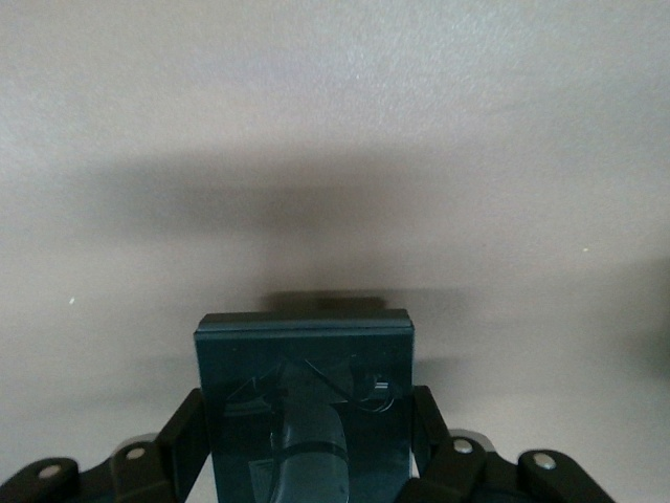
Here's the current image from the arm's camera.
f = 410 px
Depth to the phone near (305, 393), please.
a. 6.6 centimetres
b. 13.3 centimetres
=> b
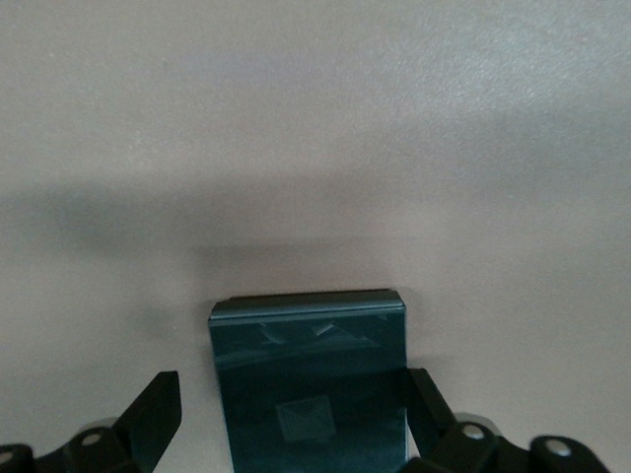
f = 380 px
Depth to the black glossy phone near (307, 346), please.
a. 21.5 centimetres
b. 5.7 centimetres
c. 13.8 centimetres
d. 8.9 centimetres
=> c
